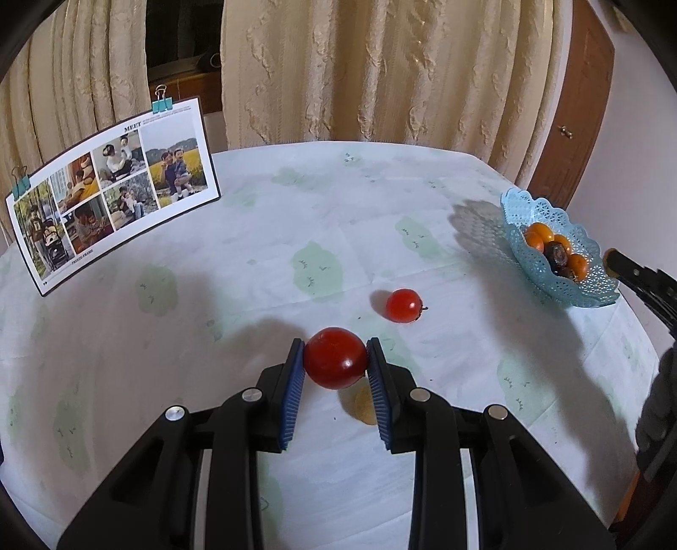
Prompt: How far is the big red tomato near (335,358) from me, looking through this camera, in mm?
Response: 109

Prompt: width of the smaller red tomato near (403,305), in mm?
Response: 30

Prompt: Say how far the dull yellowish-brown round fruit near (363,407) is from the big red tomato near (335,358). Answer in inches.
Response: 2.1

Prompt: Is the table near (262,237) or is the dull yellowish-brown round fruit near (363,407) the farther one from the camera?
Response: table

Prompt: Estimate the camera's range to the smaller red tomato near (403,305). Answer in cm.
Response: 19.1

